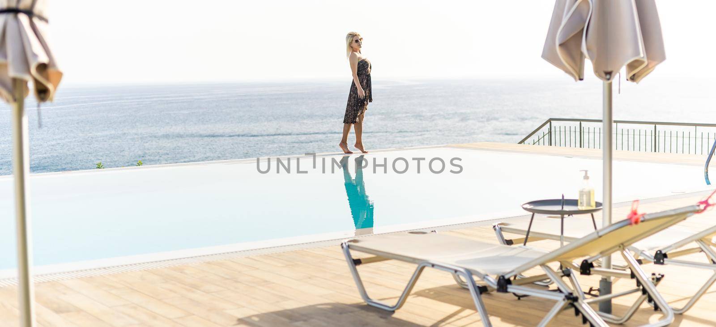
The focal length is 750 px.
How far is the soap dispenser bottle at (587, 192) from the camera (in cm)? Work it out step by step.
Edge pixels: (586, 169), (586, 209)
Actual size ≈ 17.7 cm
Apparent size = 209 − 169 = 40 px
Depth = focal length × actual size / apparent size = 750 × 17.7 / 40 = 331.9 cm
